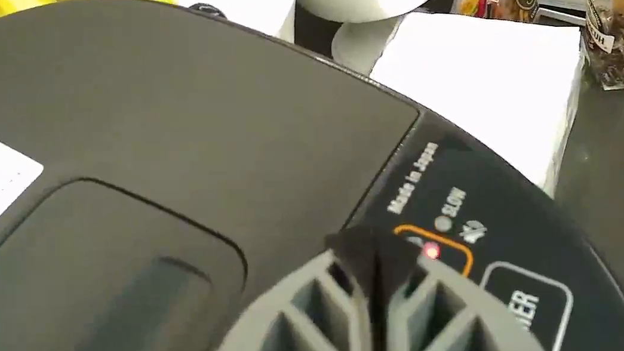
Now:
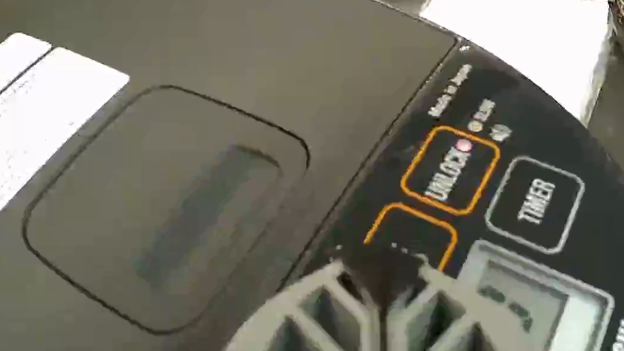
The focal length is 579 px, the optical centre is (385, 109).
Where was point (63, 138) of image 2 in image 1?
out of view
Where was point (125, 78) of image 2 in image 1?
[39, 168]
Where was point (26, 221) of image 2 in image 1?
out of view
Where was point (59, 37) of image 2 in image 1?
out of view
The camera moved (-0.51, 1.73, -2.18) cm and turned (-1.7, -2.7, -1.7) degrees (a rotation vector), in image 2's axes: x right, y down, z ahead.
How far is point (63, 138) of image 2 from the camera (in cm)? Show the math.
In image 1: out of view, so can't triangulate
Depth by eye: about 15.5 cm
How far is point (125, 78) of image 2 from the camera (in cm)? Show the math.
In image 1: (39, 168)
Lens distortion: too large to triangulate
Depth by eye: about 16.7 cm
